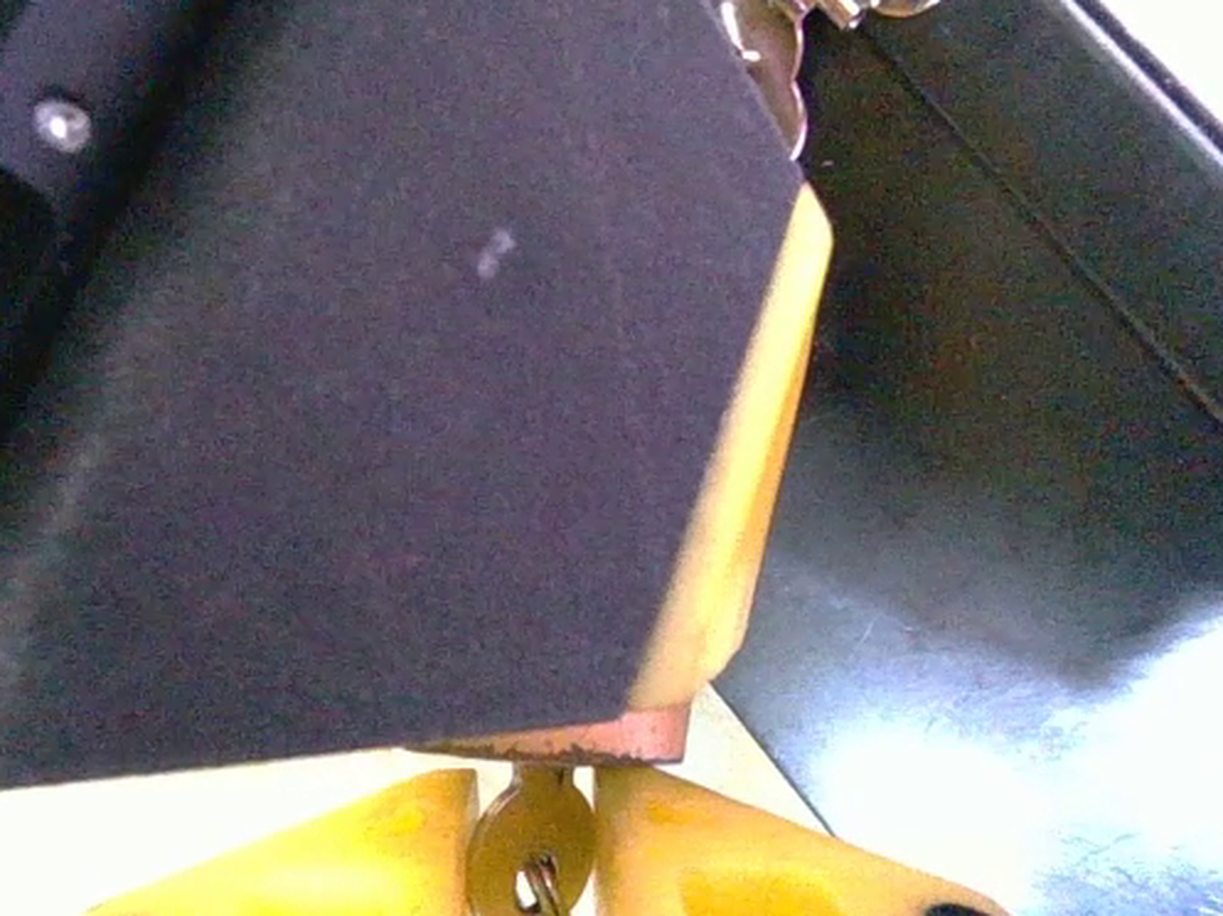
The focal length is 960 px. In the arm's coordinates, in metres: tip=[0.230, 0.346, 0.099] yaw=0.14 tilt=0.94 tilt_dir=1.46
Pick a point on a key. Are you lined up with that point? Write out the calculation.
Key: pixel (527, 848)
Going straight down, the gripper lands at: (534, 810)
Gap right in the picture ≈ -0.004 m
Gap up in the picture ≈ -0.005 m
Picture right, in the arm's axes = (cos(yaw), sin(yaw)) = (cos(0.14), sin(0.14)) = (0.990, 0.140)
Picture up, in the arm's axes = (-sin(yaw), cos(yaw)) = (-0.140, 0.990)
Move = gap right · picture right + gap up · picture up = -0.004 · (0.990, 0.140) + (-0.005) · (-0.140, 0.990) = (-0.003, -0.006) m
New position = tip + move = (0.230, 0.346) + (-0.003, -0.006) = (0.227, 0.340) m
Length of the move = √((-0.003)² + (-0.006)²) = 0.007 m
Lined up (within 0.02 m)? 0.007 < 0.02, so yes
